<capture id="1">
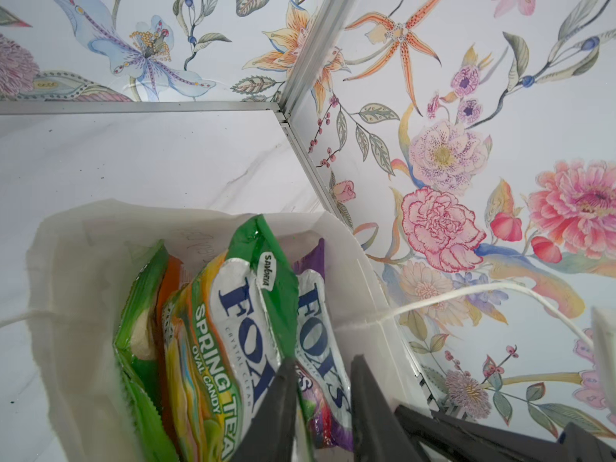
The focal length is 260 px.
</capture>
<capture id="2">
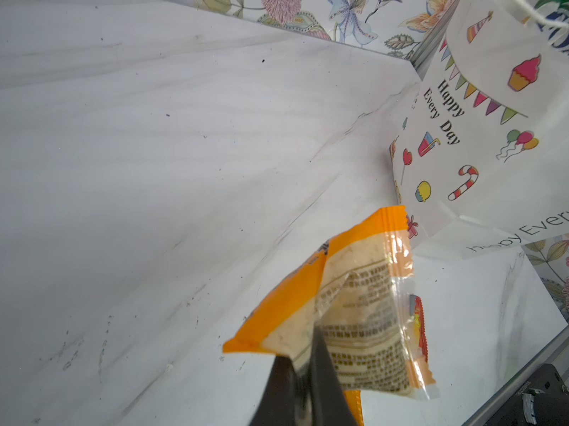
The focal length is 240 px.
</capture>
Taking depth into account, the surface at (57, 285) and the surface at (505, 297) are 25 inches apart.
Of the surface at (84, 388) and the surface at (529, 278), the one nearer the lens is the surface at (84, 388).
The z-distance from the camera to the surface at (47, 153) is 11 inches.
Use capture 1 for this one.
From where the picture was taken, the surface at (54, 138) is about 15 inches away.
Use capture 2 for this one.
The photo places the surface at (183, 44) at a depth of 16 inches.
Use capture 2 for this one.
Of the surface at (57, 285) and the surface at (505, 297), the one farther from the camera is the surface at (505, 297).
